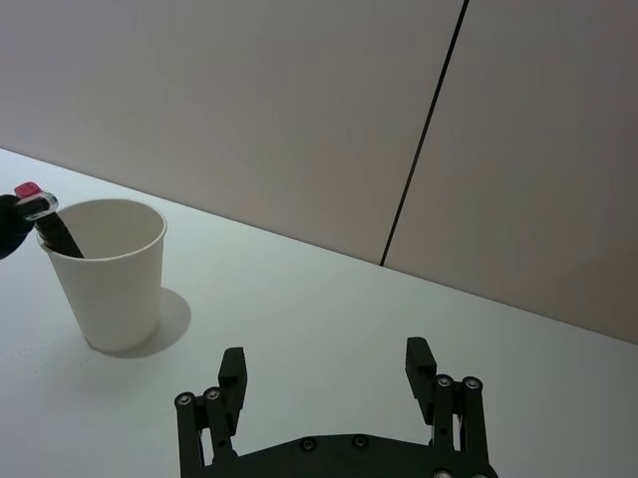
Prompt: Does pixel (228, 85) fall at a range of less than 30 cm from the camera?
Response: No

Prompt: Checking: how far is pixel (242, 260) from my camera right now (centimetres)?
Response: About 47.7 cm

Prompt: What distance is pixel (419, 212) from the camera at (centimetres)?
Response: About 45.8 cm

